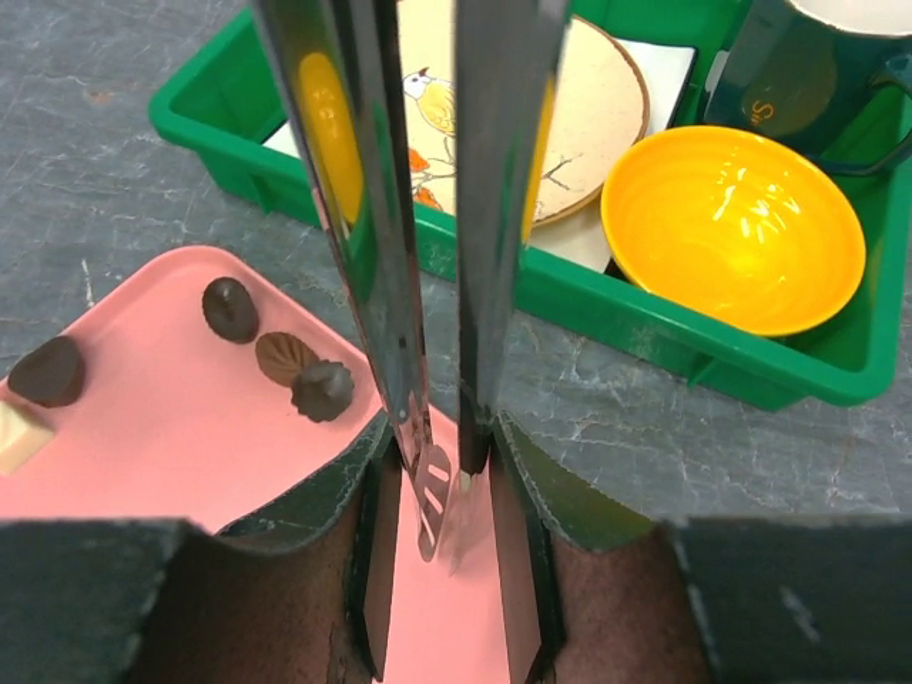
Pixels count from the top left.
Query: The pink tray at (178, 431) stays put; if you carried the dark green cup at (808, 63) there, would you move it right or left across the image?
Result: Left.
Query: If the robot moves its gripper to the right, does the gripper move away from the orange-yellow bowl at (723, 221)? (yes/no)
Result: No.
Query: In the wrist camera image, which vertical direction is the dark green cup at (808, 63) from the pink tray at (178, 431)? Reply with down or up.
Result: Up.
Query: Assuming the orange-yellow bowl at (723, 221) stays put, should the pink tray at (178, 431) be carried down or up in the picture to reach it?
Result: Up.
